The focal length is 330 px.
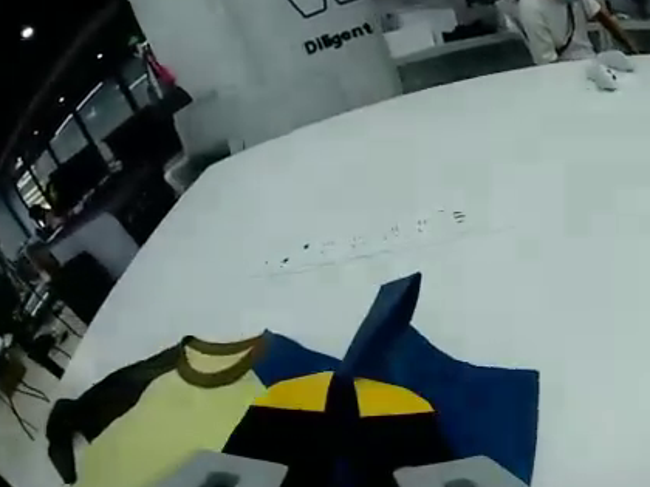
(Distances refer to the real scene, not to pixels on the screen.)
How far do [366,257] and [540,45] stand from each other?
1263mm

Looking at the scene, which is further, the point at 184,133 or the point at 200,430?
the point at 184,133

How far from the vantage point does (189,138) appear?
6.985 feet

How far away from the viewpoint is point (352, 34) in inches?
80.37

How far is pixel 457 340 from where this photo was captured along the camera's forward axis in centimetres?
24.9

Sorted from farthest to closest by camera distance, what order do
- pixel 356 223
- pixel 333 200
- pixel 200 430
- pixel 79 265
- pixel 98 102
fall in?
pixel 98 102
pixel 79 265
pixel 333 200
pixel 356 223
pixel 200 430

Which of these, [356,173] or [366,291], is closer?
[366,291]

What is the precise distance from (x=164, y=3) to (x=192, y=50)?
48.4cm

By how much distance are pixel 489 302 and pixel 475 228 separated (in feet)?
0.346

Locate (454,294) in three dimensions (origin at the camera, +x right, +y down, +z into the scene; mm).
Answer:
(120, 49, 287)

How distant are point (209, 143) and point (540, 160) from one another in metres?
2.178

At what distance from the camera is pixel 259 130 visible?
96.26 inches

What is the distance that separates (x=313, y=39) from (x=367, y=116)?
1.789 meters

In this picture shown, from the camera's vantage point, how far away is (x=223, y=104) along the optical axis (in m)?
2.008

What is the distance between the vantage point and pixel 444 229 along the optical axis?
1.173ft

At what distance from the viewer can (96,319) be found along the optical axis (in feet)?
1.809

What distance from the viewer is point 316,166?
0.653 metres

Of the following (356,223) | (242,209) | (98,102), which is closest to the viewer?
(356,223)

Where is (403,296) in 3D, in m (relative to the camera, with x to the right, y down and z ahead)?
(0.036, 0.024, 0.146)

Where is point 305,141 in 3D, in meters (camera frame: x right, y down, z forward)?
(-0.051, -0.266, 0.822)

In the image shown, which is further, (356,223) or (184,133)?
(184,133)

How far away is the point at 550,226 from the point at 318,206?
0.342 meters

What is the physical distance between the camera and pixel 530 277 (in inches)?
10.15
